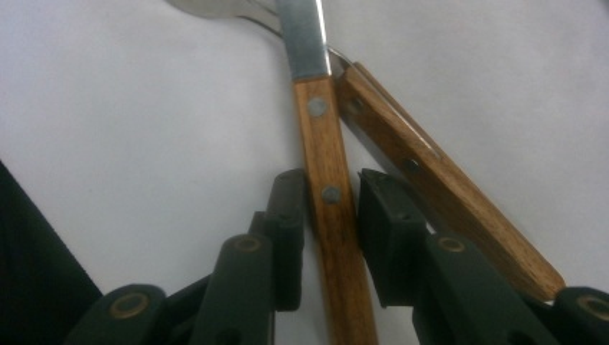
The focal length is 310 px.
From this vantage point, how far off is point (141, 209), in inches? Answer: 4
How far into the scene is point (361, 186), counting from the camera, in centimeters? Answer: 9
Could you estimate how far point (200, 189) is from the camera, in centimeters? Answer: 11
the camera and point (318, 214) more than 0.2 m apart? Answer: No.
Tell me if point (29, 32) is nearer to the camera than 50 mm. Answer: No.
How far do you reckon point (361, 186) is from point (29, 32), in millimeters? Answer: 121
